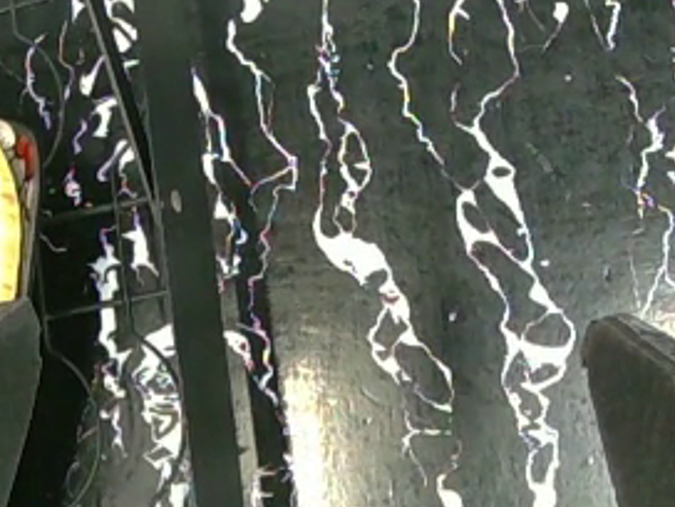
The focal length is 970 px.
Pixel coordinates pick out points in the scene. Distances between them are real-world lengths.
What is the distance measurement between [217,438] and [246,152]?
0.116 meters

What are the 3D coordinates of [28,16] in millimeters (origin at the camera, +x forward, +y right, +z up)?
(404, -131, 101)

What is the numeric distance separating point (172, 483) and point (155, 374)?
42mm

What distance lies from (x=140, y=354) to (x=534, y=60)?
0.625 ft

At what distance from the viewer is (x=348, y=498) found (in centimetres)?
36.4

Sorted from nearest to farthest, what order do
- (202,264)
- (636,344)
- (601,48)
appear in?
1. (636,344)
2. (202,264)
3. (601,48)

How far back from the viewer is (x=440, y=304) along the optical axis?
365 millimetres

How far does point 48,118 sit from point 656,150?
0.242 m

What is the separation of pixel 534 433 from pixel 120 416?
15.9 cm

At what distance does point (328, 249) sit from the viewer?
0.374 meters

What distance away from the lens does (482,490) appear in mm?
356

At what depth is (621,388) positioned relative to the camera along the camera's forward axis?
0.445 feet

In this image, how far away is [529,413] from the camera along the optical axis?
14.02 inches

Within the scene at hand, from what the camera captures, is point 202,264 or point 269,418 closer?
point 202,264

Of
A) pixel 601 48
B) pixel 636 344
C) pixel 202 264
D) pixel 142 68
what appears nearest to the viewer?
pixel 636 344

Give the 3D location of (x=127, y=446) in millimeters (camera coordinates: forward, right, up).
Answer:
(380, -82, -75)

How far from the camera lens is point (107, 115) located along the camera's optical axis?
1.290 ft

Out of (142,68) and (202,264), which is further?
(202,264)

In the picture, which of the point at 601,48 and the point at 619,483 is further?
the point at 601,48

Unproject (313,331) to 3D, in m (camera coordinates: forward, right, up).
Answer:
(0.372, -0.009, -0.030)

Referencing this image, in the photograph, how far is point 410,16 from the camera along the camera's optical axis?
377 mm

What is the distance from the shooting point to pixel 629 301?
354 mm

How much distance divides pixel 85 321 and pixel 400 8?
17.6cm
